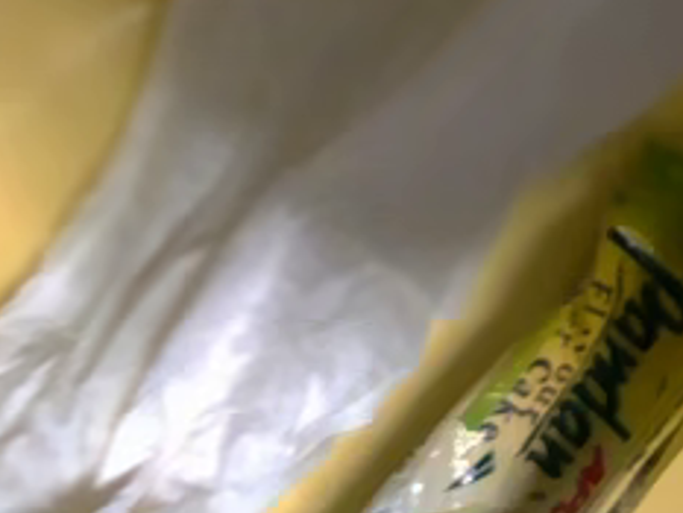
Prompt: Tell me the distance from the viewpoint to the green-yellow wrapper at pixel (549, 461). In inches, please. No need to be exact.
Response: It's roughly 6 in from the lens.

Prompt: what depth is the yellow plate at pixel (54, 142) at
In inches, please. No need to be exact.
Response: The camera is 7 in from the yellow plate at pixel (54, 142).

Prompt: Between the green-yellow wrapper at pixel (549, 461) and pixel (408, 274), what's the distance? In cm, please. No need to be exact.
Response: My estimate is 4 cm.

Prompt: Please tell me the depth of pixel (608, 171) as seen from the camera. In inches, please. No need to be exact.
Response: Somewhere near 6 in.

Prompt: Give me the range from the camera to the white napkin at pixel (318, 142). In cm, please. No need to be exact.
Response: Roughly 15 cm from the viewpoint.

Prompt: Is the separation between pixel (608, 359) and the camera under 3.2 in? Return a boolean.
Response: False

